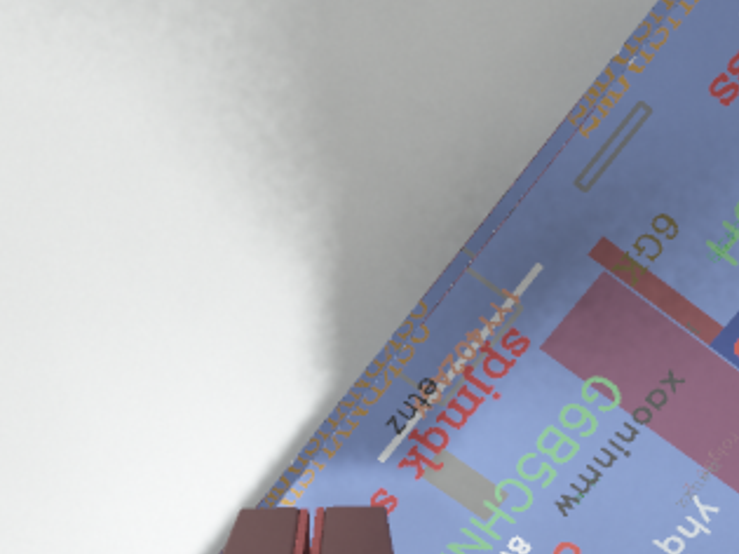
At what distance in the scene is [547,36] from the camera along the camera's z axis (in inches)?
5.86

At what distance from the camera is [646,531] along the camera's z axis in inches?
6.20

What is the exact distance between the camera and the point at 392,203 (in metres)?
0.156

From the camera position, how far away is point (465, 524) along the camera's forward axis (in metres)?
0.158

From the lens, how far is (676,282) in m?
0.147

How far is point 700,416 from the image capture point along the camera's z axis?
0.152m

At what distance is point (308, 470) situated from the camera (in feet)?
0.512
